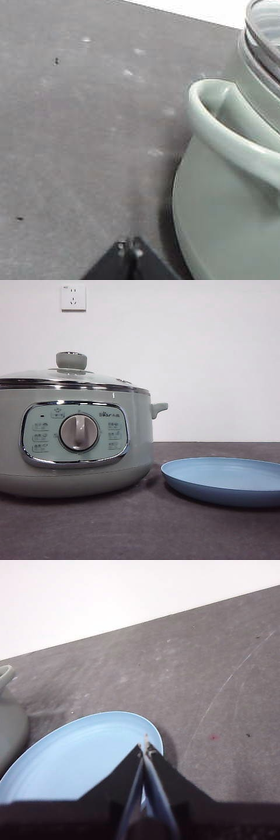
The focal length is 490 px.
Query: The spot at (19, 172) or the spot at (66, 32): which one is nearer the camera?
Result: The closer one is the spot at (19, 172).
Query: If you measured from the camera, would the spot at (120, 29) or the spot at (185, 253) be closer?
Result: The spot at (185, 253) is closer to the camera.
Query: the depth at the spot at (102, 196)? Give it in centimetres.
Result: About 34.1 centimetres from the camera.
